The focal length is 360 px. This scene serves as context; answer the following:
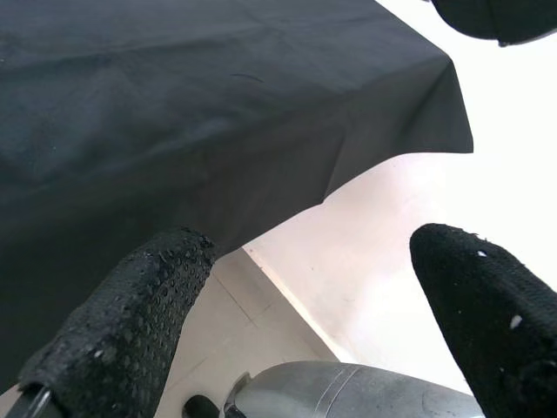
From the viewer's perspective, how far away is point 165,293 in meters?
0.07

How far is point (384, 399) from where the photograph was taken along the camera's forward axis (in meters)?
0.24

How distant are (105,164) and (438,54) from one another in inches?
14.23

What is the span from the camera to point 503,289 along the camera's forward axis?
0.221 ft

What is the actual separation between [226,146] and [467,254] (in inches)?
5.76

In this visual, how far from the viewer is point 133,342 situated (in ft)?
0.20

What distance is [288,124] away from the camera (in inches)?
9.12

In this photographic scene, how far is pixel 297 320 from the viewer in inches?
35.78

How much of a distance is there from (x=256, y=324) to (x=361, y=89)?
762 millimetres

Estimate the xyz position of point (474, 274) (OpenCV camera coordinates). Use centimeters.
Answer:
(4.1, 1.4, 7.4)

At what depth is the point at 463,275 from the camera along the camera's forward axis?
0.08 meters

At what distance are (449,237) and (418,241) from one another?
0.01 meters

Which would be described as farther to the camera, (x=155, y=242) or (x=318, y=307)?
(x=318, y=307)

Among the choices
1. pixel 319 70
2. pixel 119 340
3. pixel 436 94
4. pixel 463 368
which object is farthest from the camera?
pixel 436 94

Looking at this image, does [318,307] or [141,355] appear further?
[318,307]

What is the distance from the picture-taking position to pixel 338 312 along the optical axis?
0.79 m

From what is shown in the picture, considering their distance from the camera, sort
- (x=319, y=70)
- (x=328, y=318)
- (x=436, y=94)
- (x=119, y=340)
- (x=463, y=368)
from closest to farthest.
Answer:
(x=119, y=340) < (x=463, y=368) < (x=319, y=70) < (x=436, y=94) < (x=328, y=318)

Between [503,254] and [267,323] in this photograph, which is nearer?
[503,254]

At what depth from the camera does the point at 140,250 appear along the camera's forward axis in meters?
0.08

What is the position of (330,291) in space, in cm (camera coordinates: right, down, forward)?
(10.7, 17.8, 77.6)

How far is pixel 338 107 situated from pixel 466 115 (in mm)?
228

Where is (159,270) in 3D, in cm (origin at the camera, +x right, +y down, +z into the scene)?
(-2.5, 1.2, 7.1)

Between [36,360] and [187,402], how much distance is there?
33.16 inches
